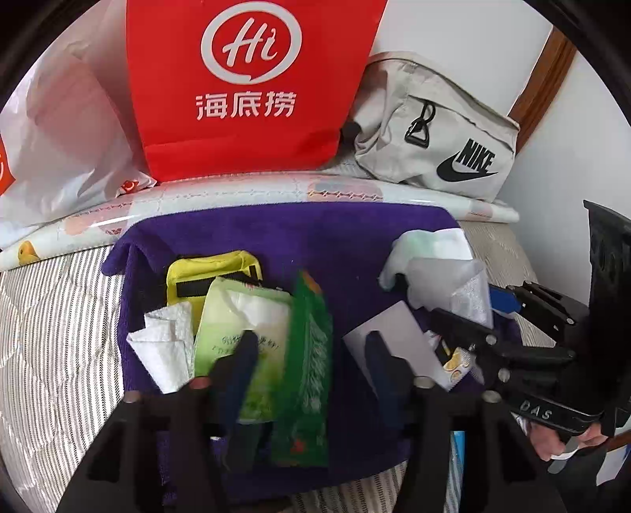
> Tell me if point (368, 415) is nearer to the camera than 9.6in. (yes/no)
yes
> Is point (154, 256) less than 4in away from where the picture was taken? (yes/no)
no
> I'd like to know which is nearer the camera: point (415, 137) or point (202, 92).
point (202, 92)
> Find the distance between point (372, 252) and the camera. Answer in inches. Just the number.
9.2
> Which is farther from the spot the photo was taken from, point (440, 142) or point (338, 294)?
point (440, 142)
